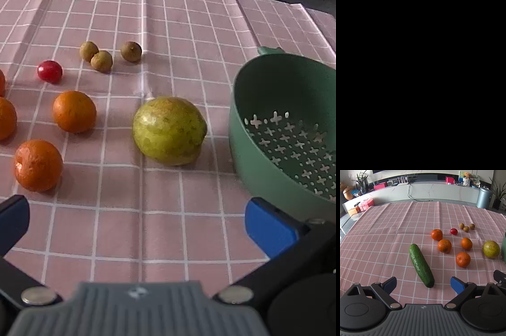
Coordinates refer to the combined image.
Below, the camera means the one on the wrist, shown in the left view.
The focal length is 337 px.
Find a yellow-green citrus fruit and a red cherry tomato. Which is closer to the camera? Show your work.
Yellow-green citrus fruit: at (169, 130), depth ≈ 29.5 cm
Red cherry tomato: at (49, 70), depth ≈ 38.4 cm
Compare the depths: 29.5 < 38.4
Answer: yellow-green citrus fruit
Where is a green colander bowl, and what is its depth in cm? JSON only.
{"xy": [277, 87], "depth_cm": 37.2}
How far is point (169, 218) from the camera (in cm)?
29.5
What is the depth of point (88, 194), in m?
0.303
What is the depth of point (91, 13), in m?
0.518
